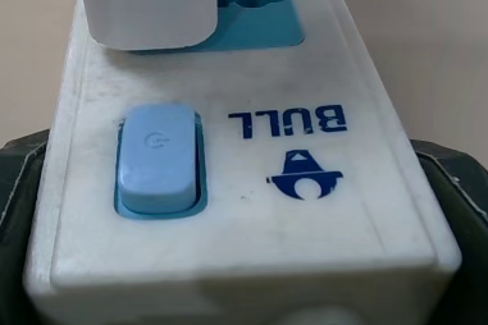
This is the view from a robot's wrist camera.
Find the true width of the blue switch at (154, 158).
0.011 meters.

Between the power strip at (211, 87) and the blue switch at (154, 158), what's the distance?
A. 0.018 meters
B. 0.039 meters
A. 0.018 meters

Farther one, the blue socket at (260, 3) or the blue switch at (154, 158)?
A. the blue switch
B. the blue socket
B. the blue socket

Range to the power strip at (211, 87)?
A. 0.081 meters
B. 0.128 meters
A. 0.081 meters

